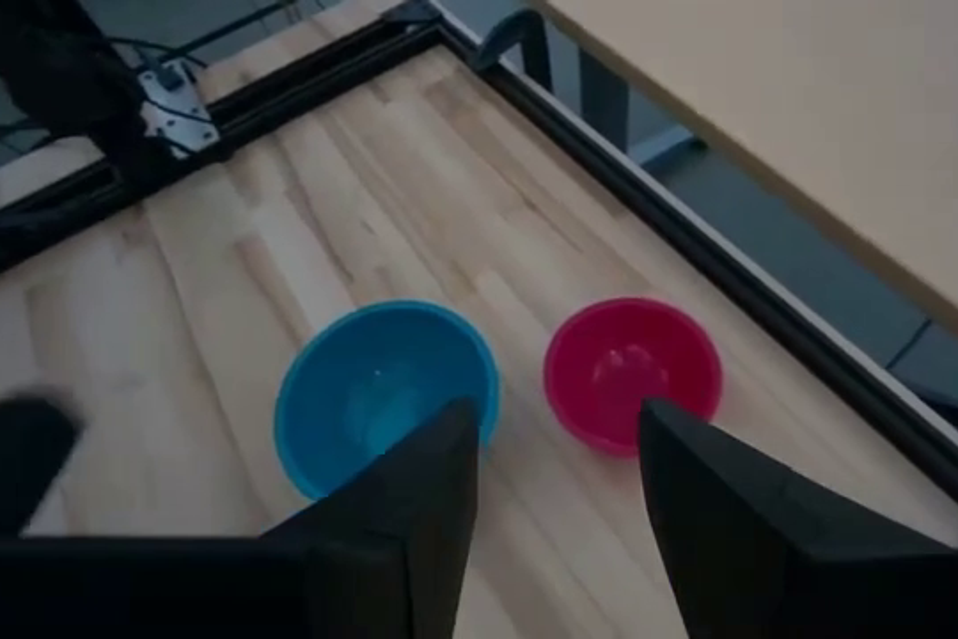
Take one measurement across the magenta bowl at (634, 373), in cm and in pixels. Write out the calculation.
Physical span ≈ 11.5 cm
Opposite edges: (554, 411), (705, 332)
Apparent span = √((705 − 554)² + (411 − 332)²) = 170 px
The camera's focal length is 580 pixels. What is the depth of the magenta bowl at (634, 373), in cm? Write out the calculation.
Depth = focal length × physical span ÷ apparent span = 580 × 11.5 ÷ 170 = 39.2 cm
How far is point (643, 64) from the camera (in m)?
0.573
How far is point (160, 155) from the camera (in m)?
0.618
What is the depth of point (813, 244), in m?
0.490
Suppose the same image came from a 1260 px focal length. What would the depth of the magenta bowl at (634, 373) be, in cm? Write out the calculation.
Depth = focal length × physical span ÷ apparent span = 1260 × 11.5 ÷ 170 = 85.2 cm
